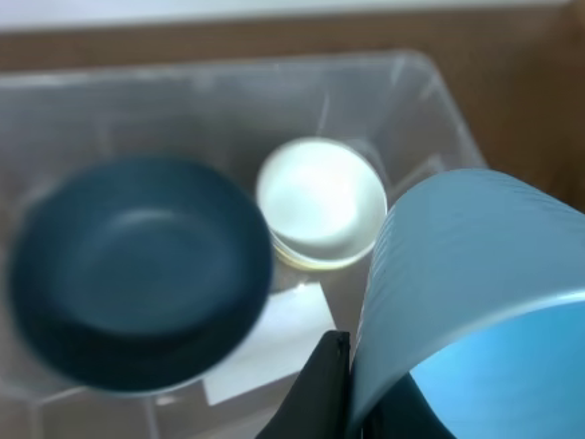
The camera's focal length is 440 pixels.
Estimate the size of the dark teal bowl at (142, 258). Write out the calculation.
True span ≈ 16.4 cm
Edges: (140, 158), (140, 392)
Span in pixels = 392 − 158 = 234 px
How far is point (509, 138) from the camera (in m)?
0.608
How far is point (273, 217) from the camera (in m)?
0.417
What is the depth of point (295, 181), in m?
0.435
